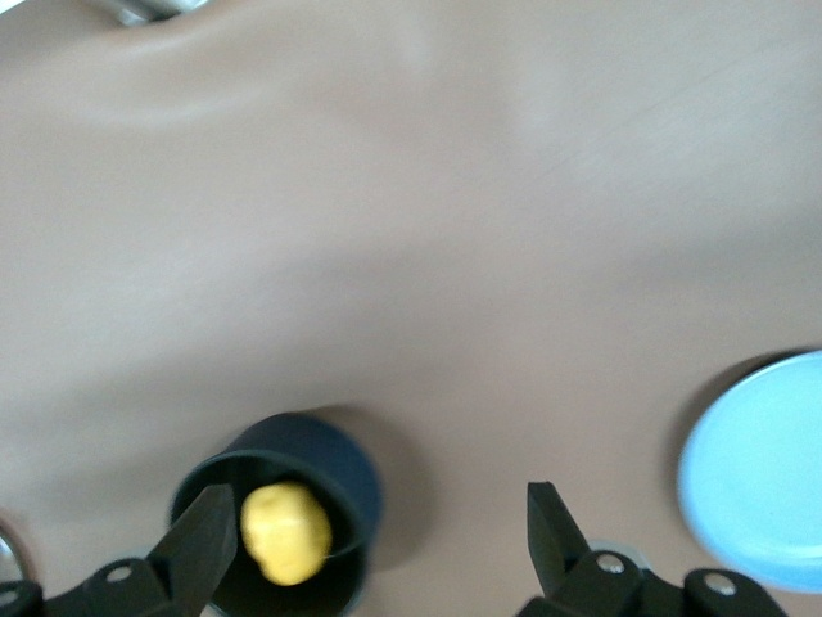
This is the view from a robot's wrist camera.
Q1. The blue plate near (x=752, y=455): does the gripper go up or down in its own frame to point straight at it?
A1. down

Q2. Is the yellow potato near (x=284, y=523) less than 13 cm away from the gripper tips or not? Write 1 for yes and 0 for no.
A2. 0

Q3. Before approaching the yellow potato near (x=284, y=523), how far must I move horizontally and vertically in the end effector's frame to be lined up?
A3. 9.6 cm left / 14.9 cm down

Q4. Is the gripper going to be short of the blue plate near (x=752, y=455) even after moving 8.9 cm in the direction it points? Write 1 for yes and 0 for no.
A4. 1

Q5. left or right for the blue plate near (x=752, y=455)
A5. right

